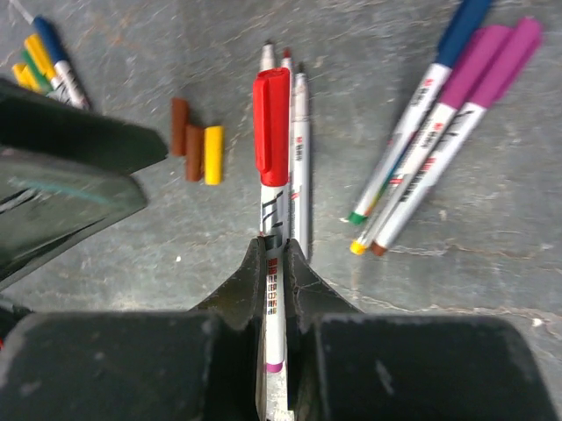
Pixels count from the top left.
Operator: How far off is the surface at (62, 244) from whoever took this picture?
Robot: 5.0 in
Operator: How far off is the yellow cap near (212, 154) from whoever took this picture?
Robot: 9.6 in
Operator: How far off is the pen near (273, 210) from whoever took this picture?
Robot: 5.2 in
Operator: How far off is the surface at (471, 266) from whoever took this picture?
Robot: 7.9 in
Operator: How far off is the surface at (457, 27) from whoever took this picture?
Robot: 6.7 in
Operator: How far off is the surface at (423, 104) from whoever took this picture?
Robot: 7.2 in
